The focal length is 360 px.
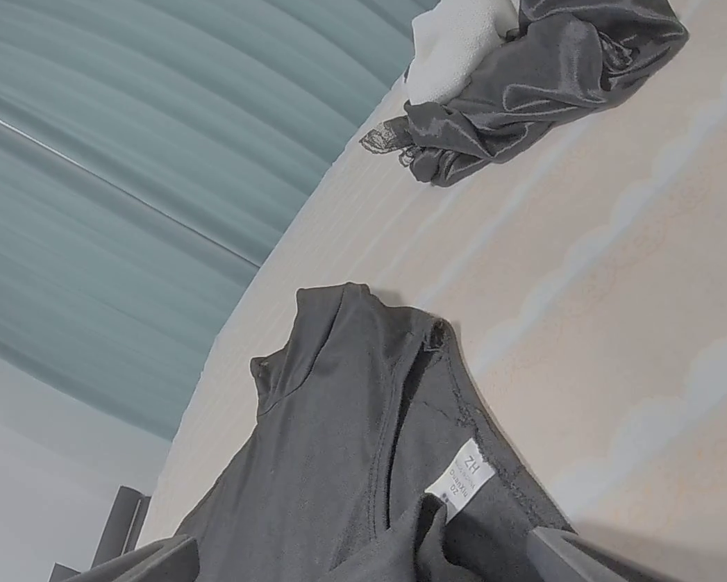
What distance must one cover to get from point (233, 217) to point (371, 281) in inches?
58.03

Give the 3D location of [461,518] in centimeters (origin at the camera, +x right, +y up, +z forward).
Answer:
(3.8, -8.5, 11.6)

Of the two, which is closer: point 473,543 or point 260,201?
point 473,543

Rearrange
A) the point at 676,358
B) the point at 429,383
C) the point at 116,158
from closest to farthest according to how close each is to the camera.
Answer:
the point at 676,358
the point at 429,383
the point at 116,158

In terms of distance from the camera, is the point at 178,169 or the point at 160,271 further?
the point at 160,271

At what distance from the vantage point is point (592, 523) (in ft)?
0.264

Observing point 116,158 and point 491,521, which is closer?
point 491,521

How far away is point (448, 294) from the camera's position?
21.6 centimetres

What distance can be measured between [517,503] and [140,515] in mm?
2611

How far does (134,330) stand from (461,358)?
220.2 cm

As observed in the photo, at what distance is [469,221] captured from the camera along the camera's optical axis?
0.243m

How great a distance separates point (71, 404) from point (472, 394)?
2871mm

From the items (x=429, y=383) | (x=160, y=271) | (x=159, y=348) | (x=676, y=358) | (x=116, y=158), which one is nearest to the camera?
(x=676, y=358)

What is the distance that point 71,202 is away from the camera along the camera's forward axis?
1476 mm

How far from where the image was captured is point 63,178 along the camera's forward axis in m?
1.414

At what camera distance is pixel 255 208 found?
161.8 cm

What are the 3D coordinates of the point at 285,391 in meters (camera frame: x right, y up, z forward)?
(-0.077, -0.097, 0.339)

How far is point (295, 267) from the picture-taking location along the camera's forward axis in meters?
0.721

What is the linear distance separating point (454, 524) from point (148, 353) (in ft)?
7.560

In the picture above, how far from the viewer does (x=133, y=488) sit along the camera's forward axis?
1.902m

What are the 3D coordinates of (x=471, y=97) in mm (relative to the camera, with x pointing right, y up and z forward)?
(84, 154, 268)

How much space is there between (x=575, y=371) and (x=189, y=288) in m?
1.939

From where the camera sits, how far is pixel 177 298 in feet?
5.938
